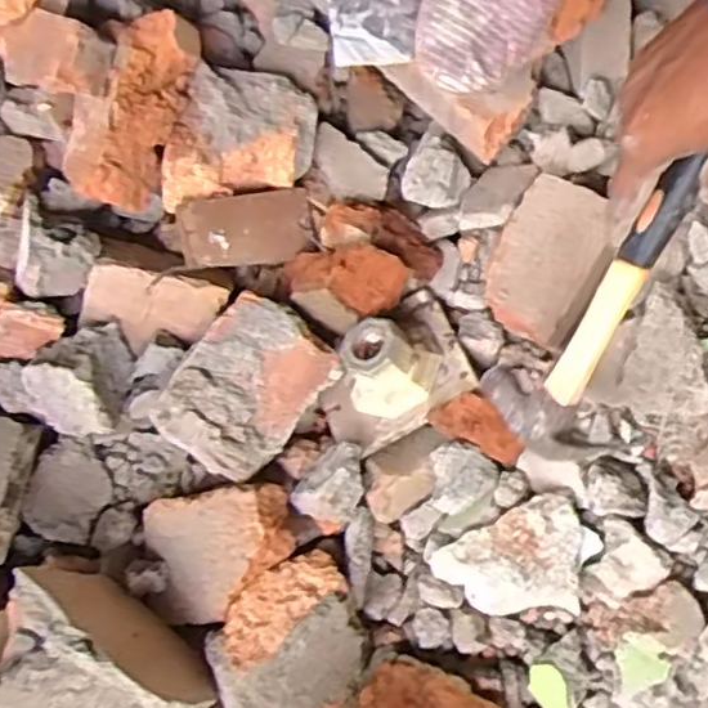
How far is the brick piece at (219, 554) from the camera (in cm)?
64.3
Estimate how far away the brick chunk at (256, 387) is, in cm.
65.9
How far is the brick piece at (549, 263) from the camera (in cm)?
64.7
